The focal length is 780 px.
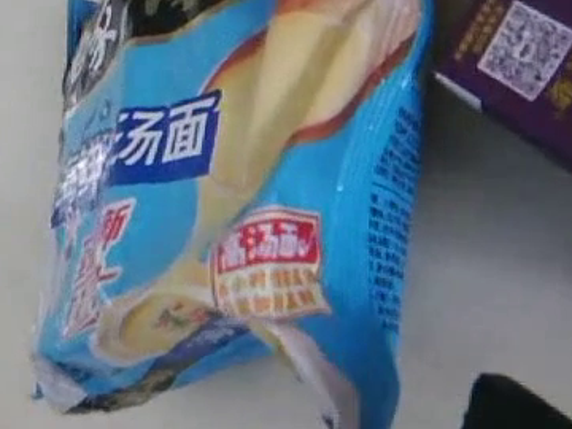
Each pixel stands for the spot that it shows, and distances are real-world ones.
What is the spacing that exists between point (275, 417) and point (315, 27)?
0.118 metres

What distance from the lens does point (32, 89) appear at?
35.6 centimetres

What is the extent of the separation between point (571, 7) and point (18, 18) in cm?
29.9

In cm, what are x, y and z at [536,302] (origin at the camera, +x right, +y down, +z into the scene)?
(5.3, 1.9, 17.4)

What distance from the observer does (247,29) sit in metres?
0.170

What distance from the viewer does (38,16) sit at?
1.170 ft

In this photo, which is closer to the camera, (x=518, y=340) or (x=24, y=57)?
(x=518, y=340)

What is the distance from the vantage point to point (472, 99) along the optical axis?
157mm

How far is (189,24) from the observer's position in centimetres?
18.9

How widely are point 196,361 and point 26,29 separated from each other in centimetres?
24.1

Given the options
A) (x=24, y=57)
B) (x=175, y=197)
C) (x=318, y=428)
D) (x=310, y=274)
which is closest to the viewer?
(x=310, y=274)

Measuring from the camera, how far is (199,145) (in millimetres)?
173

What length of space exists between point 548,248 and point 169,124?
3.48 inches

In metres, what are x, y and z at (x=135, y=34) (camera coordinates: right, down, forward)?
(-0.040, -0.048, 0.208)

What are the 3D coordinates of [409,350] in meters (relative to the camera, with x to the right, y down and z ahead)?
(0.030, 0.033, 0.195)

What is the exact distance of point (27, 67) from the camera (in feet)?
1.183

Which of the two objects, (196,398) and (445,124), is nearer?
(445,124)

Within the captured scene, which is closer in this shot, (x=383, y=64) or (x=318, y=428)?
(x=383, y=64)

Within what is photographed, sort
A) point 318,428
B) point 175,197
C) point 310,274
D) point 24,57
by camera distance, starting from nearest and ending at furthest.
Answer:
point 310,274
point 175,197
point 318,428
point 24,57

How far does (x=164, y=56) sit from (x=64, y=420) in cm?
17.5

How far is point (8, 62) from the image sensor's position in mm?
377

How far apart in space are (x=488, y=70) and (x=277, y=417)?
0.118 metres

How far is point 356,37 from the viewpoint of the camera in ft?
0.498
